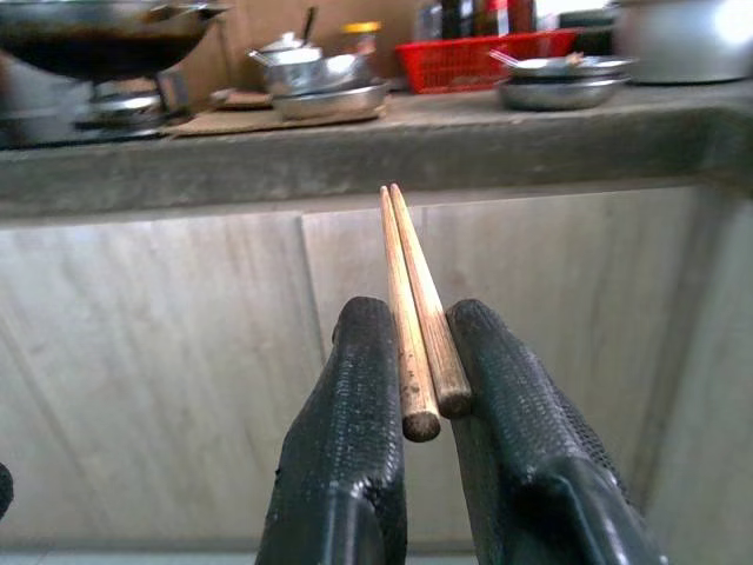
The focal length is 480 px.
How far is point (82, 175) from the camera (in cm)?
59.5
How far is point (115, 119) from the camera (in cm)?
78.2
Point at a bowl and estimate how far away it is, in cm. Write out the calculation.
Location: (586, 93)
Endpoints: (499, 95), (613, 93)
Span in the image = sqrt((613 - 499)^2 + (95 - 93)^2) = 114 px
Actual span ≈ 13.0 cm
Distance = focal length * actual span / span in the image = 480 * 13.0 / 114 = 54.7 cm
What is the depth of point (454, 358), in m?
0.085
